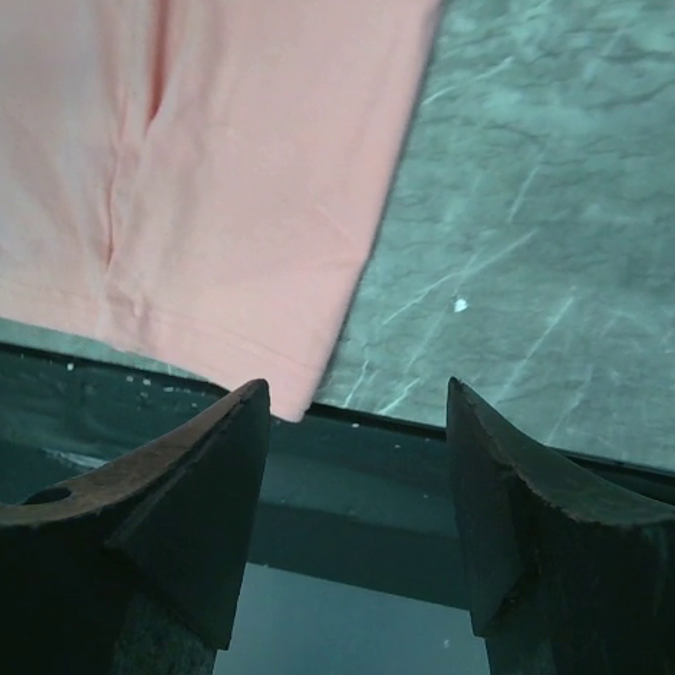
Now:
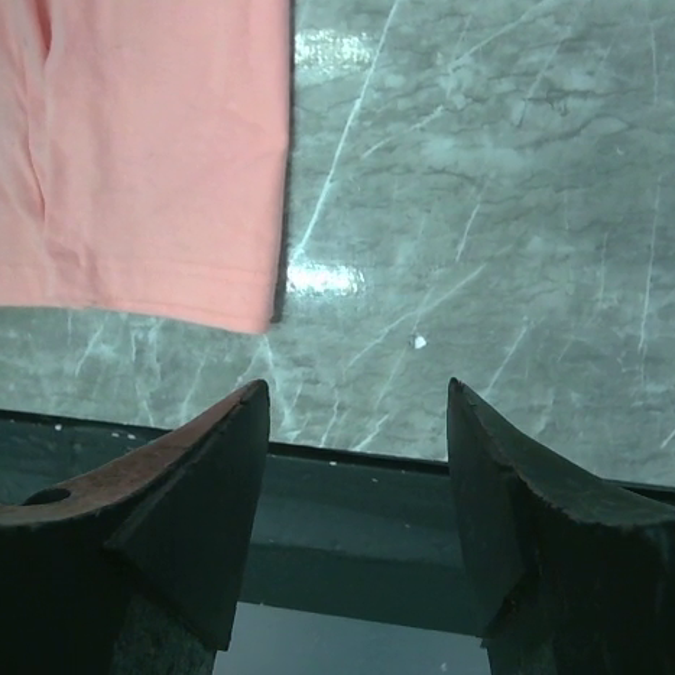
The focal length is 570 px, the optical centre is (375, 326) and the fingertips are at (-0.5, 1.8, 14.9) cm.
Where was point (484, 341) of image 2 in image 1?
[528, 310]
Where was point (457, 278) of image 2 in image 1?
[507, 241]
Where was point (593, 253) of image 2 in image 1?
[651, 226]
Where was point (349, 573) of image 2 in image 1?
[360, 540]
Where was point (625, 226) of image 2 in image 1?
out of view
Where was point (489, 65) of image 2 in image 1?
[567, 17]
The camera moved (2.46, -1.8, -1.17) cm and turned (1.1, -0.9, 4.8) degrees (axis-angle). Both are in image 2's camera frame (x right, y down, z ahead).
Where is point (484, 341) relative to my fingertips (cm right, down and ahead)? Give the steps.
Match in image 1: (528, 310)
Lens distortion: small
With the camera's turn undone = (528, 310) rotated by (-1.1, 0.9, -4.8) degrees = (536, 308)
Shift in x = 536 - 484 = 52 px
Pixels from centre = 536 - 375 = 161 px
Depth = (focal length × move right - pixels from centre × move ahead) / shift = (570 × 2.46 - 161 × (-1.17)) / 52 = (1402.2 - (-188.37)) / 52 = 1590.57 / 52 = 30.6 cm
Right of the camera = (x - centre x) × depth / focal length = (484 - 375) × 30.6 / 570 = 5.9 cm
Down from the camera = (y - centre y) × depth / focal length = (341 - 326) × 30.6 / 570 = 0.8 cm
From the fingertips = (right, down, depth) - fingertips = (5.9, 0.8, 30.6) - (-0.5, 1.8, 14.9) = (6.4, -1.0, 15.7) cm
Would the fingertips close on that exact spot? no
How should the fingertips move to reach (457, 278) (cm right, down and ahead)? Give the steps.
Match in image 1: (507, 241)
Lens distortion: small
With the camera's turn undone = (507, 241) rotated by (-1.1, 0.9, -4.8) degrees = (509, 241)
Shift in x = 509 - 457 = 52 px
Pixels from centre = 509 - 375 = 134 px
Depth = (focal length × move right - pixels from centre × move ahead) / shift = (570 × 2.46 - 134 × (-1.17)) / 52 = (1402.2 - (-156.78)) / 52 = 1558.98 / 52 = 30.0 cm
Right of the camera = (x - centre x) × depth / focal length = (457 - 375) × 30.0 / 570 = 4.3 cm
Down from the camera = (y - centre y) × depth / focal length = (278 - 326) × 30.0 / 570 = -2.5 cm
From the fingertips = (right, down, depth) - fingertips = (4.3, -2.5, 30.0) - (-0.5, 1.8, 14.9) = (4.8, -4.3, 15.1) cm
Would the fingertips close on that exact spot? no
